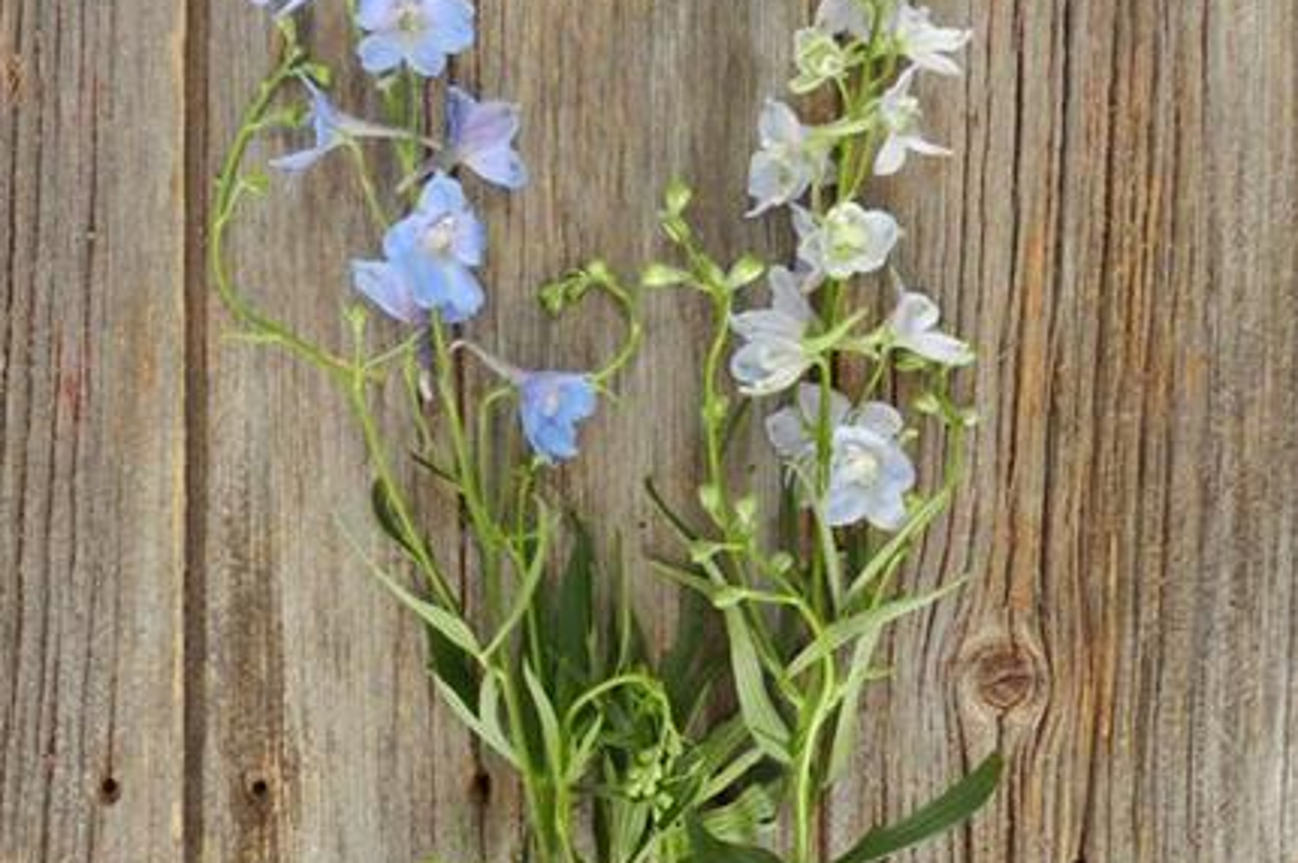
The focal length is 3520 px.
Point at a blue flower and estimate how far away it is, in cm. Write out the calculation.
Location: (439, 251)
Opposite edges: (430, 179), (451, 324)
Apparent span = √((451 − 430)² + (324 − 179)²) = 147 px
Physical span ≈ 4.3 cm
Distance = focal length × physical span / apparent span = 3520 × 4.3 / 147 = 103.0 cm
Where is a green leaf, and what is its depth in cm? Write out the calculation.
Location: (867, 626)
Opposite edges: (792, 662), (964, 577)
Apparent span = √((964 − 792)² + (662 − 577)²) = 192 px
Physical span ≈ 5.5 cm
Distance = focal length × physical span / apparent span = 3520 × 5.5 / 192 = 100.8 cm
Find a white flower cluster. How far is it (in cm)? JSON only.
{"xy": [846, 227], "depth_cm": 102.8}
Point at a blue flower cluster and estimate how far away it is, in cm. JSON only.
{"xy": [381, 10], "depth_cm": 102.7}
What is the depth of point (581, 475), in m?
1.08
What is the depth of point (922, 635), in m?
1.08
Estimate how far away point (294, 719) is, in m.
1.08
